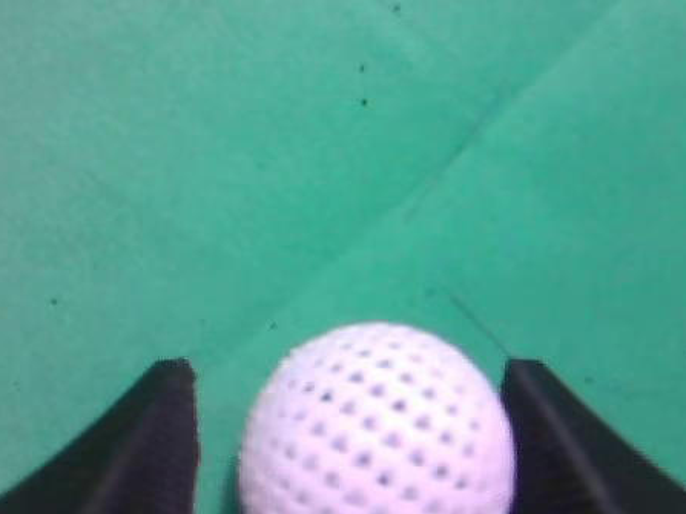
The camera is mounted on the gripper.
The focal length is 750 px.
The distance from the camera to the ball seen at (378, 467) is 3.8 in.
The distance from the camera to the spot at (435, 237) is 5.3 in.
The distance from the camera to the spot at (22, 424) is 5.1 in.
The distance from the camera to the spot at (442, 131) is 5.3 in.
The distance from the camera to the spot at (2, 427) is 5.1 in.
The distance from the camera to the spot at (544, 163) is 5.4 in.
